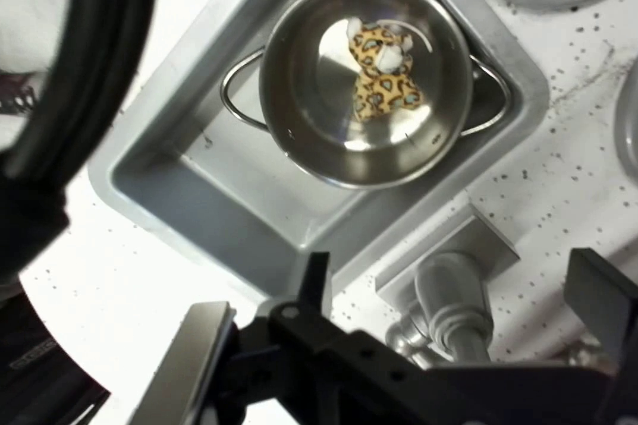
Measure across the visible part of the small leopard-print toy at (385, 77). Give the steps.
Physical span ≈ 5.7 cm
Opposite edges: (381, 26), (389, 113)
Span in pixels = √((389 − 381)² + (113 − 26)²) = 87 px
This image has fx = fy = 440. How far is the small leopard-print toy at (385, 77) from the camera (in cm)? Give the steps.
Distance = focal length × physical span ÷ span in pixels = 440 × 5.7 ÷ 87 = 28.8 cm
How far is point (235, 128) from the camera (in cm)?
32.2
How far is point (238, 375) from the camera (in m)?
0.096
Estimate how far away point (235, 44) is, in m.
0.258
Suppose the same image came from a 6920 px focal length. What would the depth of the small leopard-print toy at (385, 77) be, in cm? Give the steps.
Distance = focal length × physical span ÷ span in pixels = 6920 × 5.7 ÷ 87 = 453.4 cm
